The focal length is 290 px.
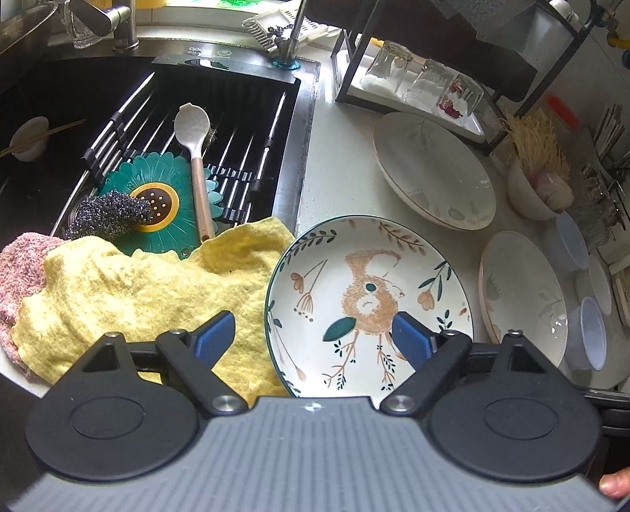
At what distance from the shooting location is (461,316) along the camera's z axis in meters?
0.246

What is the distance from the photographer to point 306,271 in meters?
0.237

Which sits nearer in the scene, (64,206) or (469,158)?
(64,206)

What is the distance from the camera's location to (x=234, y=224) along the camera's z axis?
13.70 inches

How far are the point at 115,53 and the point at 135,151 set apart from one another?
20.8 centimetres

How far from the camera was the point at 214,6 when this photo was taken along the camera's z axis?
0.391 metres

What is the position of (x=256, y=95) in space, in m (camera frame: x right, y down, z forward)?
(-0.085, -0.225, 0.392)

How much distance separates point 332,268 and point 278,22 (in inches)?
17.23

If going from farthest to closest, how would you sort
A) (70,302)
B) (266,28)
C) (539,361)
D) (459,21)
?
(266,28)
(459,21)
(70,302)
(539,361)

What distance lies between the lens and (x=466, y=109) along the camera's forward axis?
426 mm

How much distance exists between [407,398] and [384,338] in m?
0.182

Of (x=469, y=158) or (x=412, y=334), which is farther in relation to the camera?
(x=469, y=158)

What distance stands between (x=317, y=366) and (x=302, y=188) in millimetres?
170

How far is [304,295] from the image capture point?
0.232 m

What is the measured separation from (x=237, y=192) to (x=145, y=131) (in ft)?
0.639

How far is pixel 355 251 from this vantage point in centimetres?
26.3

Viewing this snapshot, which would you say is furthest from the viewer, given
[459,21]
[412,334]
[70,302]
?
[459,21]

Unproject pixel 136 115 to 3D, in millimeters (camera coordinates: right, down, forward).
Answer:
(-262, -194, 346)

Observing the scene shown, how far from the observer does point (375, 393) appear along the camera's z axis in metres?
0.209

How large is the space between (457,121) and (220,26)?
0.468 meters

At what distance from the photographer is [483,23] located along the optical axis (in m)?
0.251

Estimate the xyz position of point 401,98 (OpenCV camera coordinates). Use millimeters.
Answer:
(143, -247, 432)
